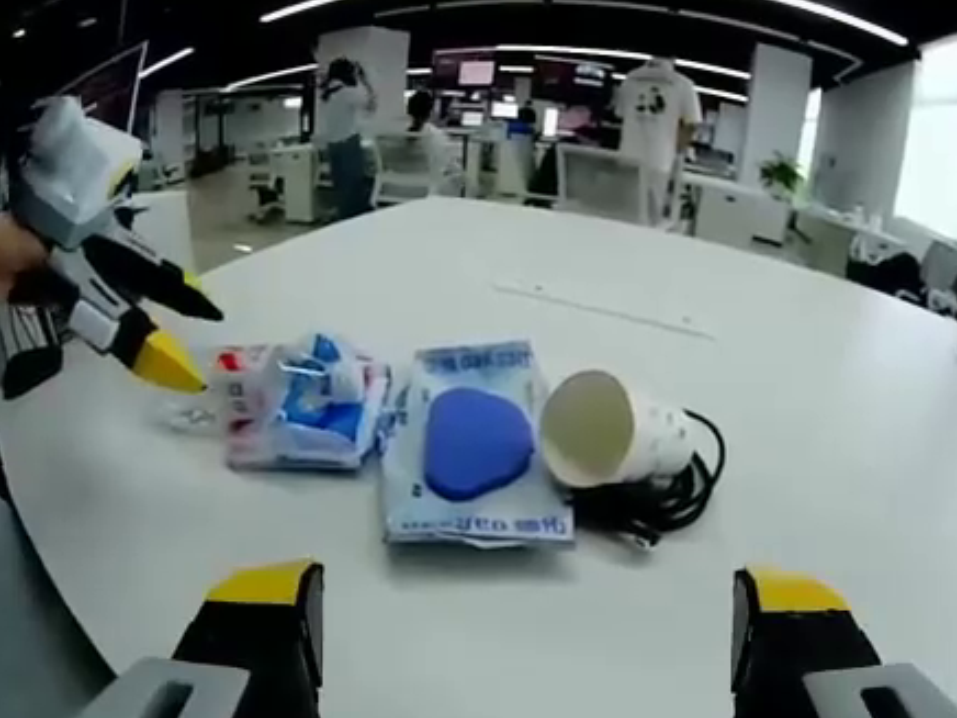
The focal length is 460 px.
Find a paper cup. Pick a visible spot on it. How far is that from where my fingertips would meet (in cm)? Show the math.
Where the fingertips would meet: pixel (560, 556), depth ≈ 12.8 cm
Paper cup: pixel (604, 435), depth ≈ 25.1 cm
Ahead = object depth − fingertip depth = 25.1 − 12.8 = 12.3 cm
Right of the fingertips ≈ 3.4 cm
Down from the fingertips ≈ -1.8 cm
Distance = √(ahead² + right² + down²) = √(12.3² + 3.4² + (-1.8)²) = 12.9 cm
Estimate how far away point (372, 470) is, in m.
0.293
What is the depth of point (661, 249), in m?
0.884
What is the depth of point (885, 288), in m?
1.879
